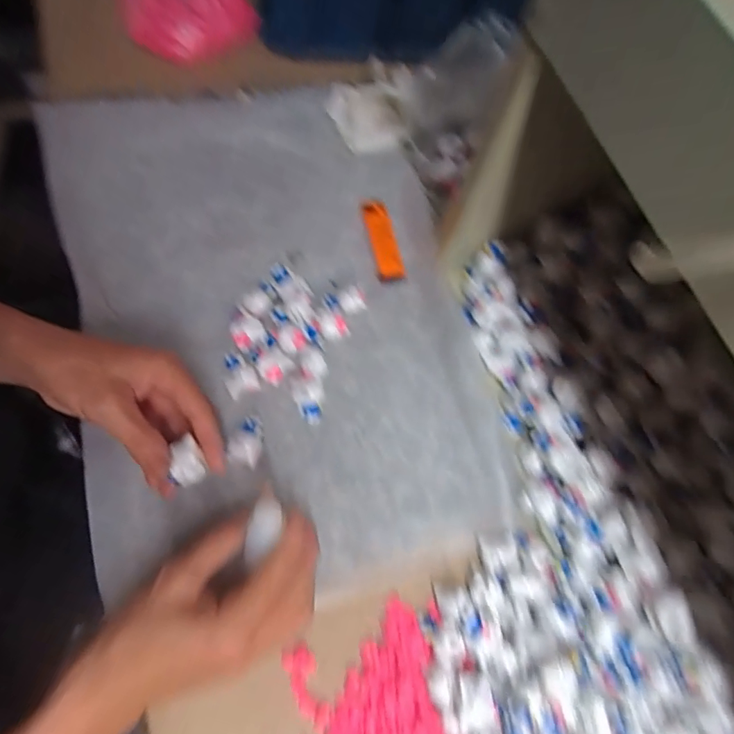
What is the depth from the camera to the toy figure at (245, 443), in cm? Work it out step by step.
Opposite edges: (250, 417), (250, 469)
True size across the view ~ 3.8 cm
Size in the image = 469 - 417 = 52 px
Focal length ~ 470 px
Depth = focal length * true size / size in the image = 470 * 3.8 / 52 = 34.3 cm
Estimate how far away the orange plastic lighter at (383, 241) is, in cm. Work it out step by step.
Opposite edges: (371, 200), (394, 281)
True size across the view ~ 7.5 cm
Size in the image = sqrt((394 - 371)**2 + (281 - 200)**2) = 84 px
Depth = focal length * true size / size in the image = 470 * 7.5 / 84 = 42.0 cm
